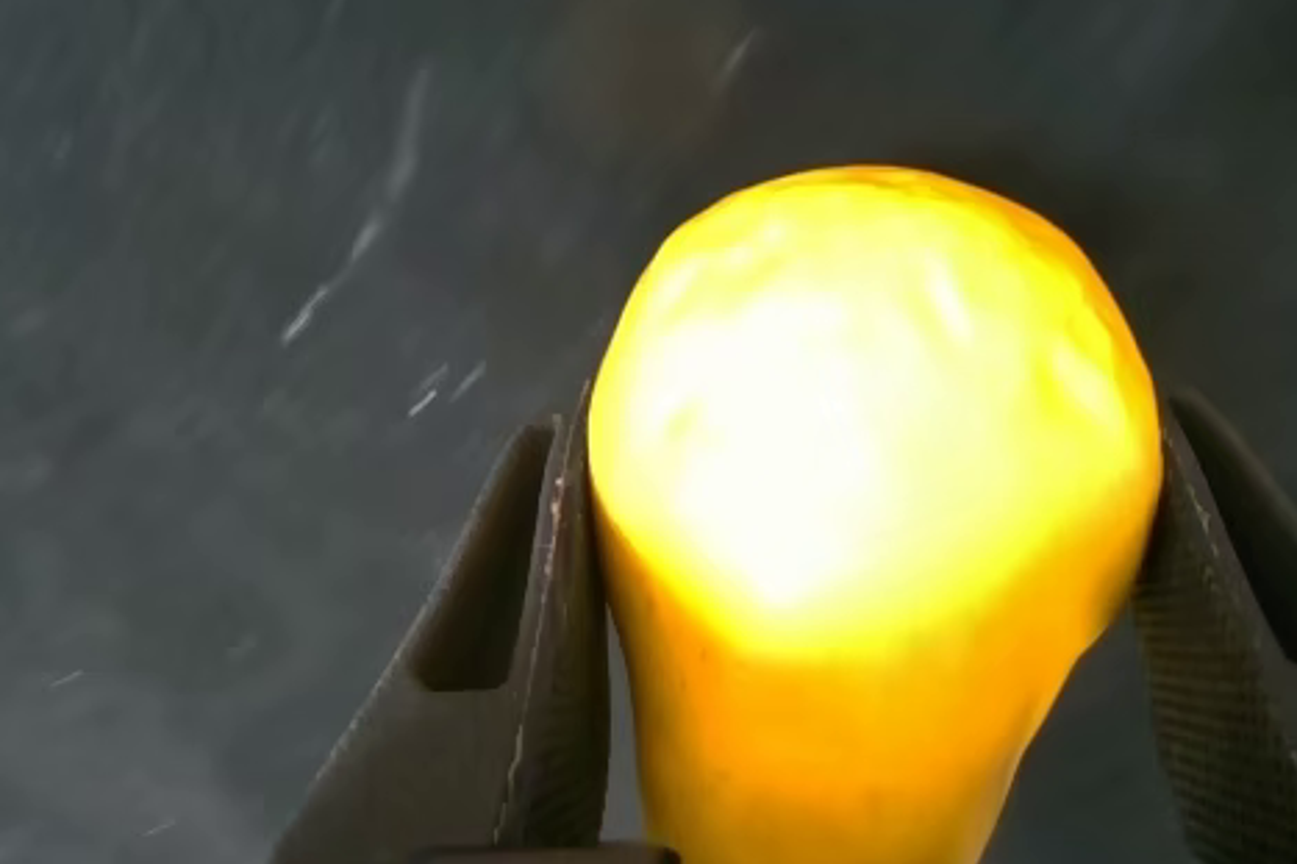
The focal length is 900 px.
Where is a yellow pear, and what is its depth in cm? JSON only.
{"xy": [873, 432], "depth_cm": 8.7}
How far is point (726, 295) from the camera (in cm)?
9.6
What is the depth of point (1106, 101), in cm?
14.9
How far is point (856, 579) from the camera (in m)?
0.085
